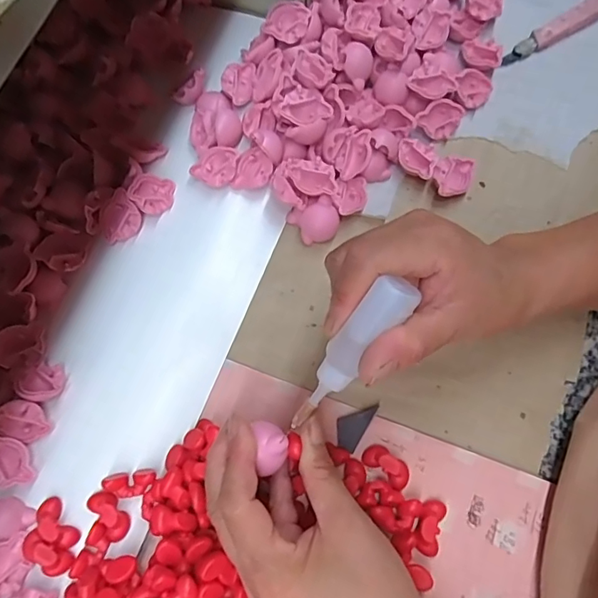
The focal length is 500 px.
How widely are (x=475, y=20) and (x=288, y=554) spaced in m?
0.423

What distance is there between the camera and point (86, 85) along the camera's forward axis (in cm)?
39.2

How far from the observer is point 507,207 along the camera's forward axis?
375 mm

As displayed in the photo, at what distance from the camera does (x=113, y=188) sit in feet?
1.168

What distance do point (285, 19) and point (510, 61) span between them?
18.8 centimetres

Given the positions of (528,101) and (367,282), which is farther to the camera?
(528,101)

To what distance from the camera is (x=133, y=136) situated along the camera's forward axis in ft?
1.246

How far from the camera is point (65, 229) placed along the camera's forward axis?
352 millimetres

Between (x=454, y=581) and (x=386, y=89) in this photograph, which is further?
(x=386, y=89)

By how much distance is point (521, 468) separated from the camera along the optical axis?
0.316 m

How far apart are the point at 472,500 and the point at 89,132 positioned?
371 mm

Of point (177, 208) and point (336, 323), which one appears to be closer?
point (336, 323)

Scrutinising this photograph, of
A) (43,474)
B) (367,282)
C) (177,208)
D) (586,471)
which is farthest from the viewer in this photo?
(177,208)

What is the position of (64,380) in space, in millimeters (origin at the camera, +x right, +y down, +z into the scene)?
(-156, 54, 332)

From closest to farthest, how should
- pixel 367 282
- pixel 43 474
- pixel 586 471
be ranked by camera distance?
pixel 367 282 → pixel 586 471 → pixel 43 474

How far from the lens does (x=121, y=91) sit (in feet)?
1.284

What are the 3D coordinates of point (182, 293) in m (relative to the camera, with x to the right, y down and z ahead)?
(-0.084, -0.004, 0.357)

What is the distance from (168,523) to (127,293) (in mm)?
155

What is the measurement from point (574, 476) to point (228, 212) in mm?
285

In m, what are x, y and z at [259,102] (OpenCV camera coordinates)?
(-0.030, -0.147, 0.373)

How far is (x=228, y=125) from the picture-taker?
36.7 cm

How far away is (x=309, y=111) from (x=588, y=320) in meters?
0.245

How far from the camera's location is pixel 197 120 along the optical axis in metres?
0.376
